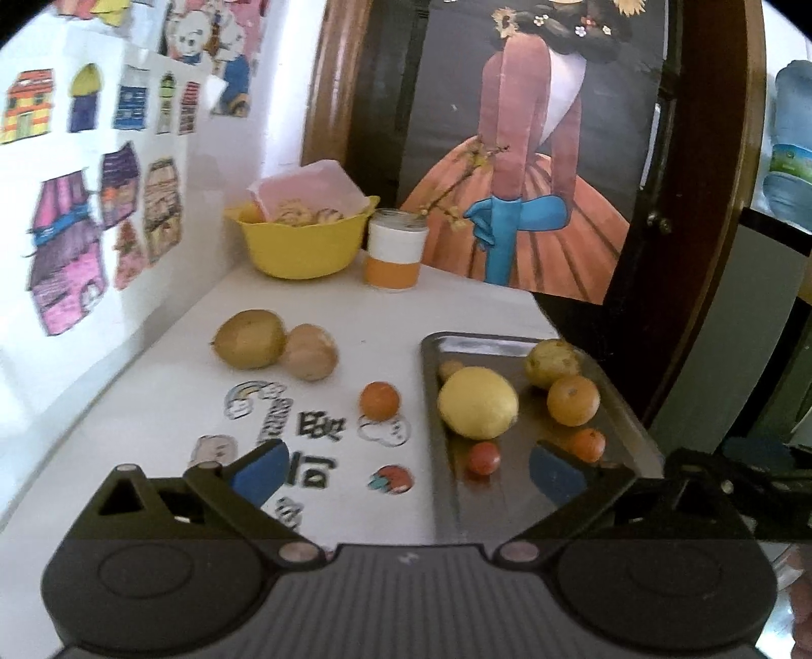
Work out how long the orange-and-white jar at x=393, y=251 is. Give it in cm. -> 11.4 centimeters
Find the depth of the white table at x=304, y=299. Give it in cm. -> 47.2 centimeters
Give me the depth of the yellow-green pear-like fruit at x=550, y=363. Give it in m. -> 0.340 meters
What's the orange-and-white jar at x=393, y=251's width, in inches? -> 3.2 inches
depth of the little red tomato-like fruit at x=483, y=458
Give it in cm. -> 25.8 centimeters
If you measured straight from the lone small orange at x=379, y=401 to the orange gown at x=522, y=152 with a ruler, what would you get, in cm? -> 73.4 centimeters
